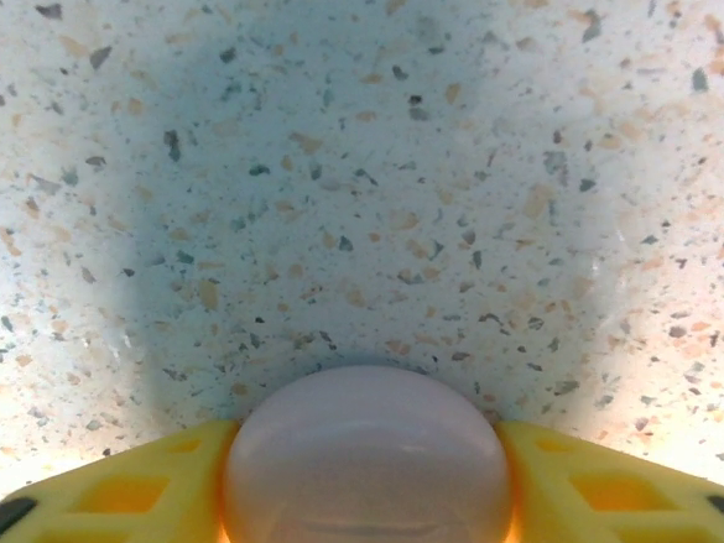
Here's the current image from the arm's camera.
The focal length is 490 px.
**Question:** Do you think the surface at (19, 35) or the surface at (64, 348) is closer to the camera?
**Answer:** The surface at (19, 35)

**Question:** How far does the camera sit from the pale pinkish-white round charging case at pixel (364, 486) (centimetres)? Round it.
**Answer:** Roughly 7 centimeters

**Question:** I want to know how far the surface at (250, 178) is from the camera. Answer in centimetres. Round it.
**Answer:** Roughly 7 centimeters

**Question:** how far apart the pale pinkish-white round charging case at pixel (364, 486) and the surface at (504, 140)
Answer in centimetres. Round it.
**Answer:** Roughly 5 centimeters

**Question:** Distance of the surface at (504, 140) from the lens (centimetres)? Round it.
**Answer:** Roughly 7 centimeters

